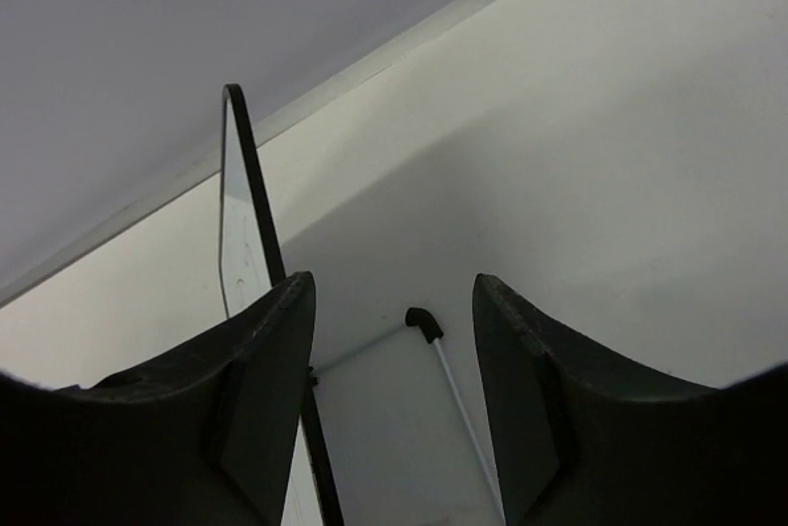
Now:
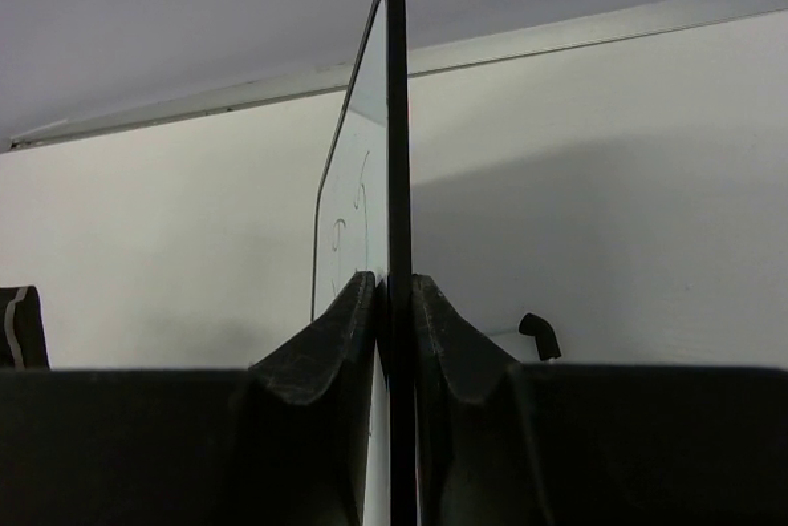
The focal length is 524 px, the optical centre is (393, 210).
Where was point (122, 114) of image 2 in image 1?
[21, 276]
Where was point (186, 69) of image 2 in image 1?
[64, 214]
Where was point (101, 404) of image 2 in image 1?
on the gripper
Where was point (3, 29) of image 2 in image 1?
out of view
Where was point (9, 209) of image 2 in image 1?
out of view
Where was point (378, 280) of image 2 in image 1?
moved
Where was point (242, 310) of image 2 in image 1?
hidden
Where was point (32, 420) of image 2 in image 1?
on the gripper
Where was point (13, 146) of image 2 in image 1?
out of view
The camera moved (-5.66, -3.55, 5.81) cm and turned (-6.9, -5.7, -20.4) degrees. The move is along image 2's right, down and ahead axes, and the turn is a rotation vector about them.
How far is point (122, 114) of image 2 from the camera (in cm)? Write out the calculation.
Same point in image 1: (21, 276)
Lens distortion: small
Corrected for the turn = (21, 276) rotated by (6.9, 5.7, 20.4) degrees = (103, 94)
Shift in y = 94 - 114 = -20 px
Pixels from centre = 94 - 210 = -116 px
Depth = (focal length × move down - pixels from centre × move ahead) / shift = (524 × (-3.55) - (-116) × 5.81) / (-20) = (-1860.2 - (-673.96)) / (-20) = -1186.24 / (-20) = 59.3 cm
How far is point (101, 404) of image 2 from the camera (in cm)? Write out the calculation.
Same point in image 1: it moves with the camera, so can't triangulate
Depth by eye ≈ 3.3 cm
